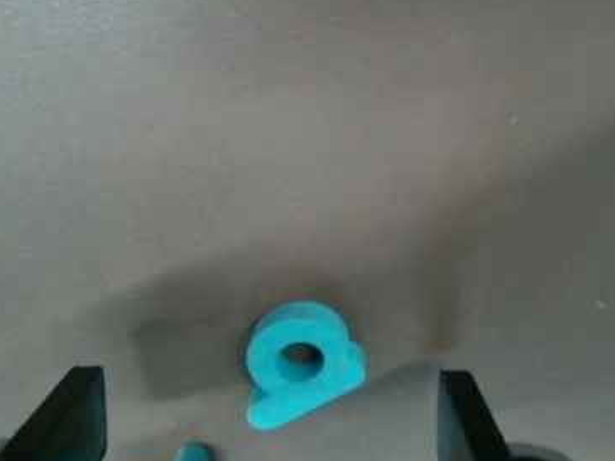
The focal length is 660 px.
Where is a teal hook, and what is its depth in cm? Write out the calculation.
Pixel: (291, 387)
Opposite edges: (269, 312), (317, 407)
Size in the image = sqrt((317 - 269)**2 + (407 - 312)**2) = 106 px
True size ~ 2.5 cm
Depth = focal length * true size / size in the image = 660 * 2.5 / 106 = 15.6 cm
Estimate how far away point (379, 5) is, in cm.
13.2
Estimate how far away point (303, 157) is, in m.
0.143
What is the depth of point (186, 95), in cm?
14.0
